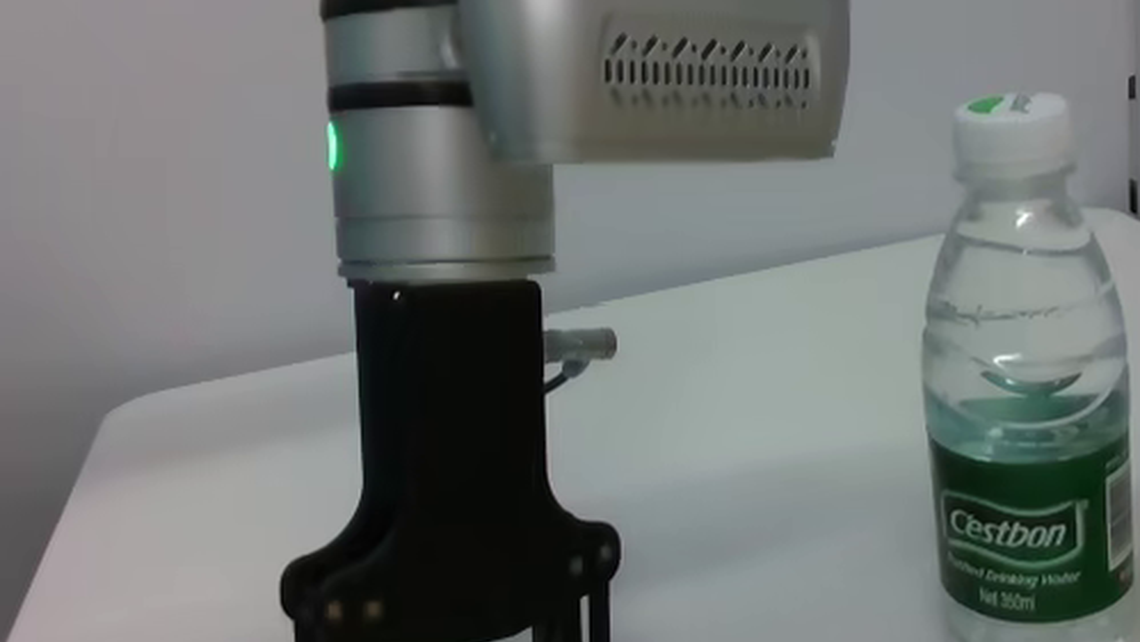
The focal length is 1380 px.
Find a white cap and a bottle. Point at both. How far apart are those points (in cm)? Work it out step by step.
White cap: at (1013, 133), depth ≈ 36.7 cm
Bottle: at (1022, 330), depth ≈ 38.6 cm
Difference in the image plane ≈ 5.2 cm
Depth difference = 38.6 - 36.7 = 1.9 cm
Straight-line distance = √(difference in the image plane² + depth difference²) = √(5.2² + 1.9²) = 5.5 cm
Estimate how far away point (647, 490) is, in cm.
58.2
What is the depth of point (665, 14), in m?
0.31
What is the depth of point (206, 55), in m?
0.72
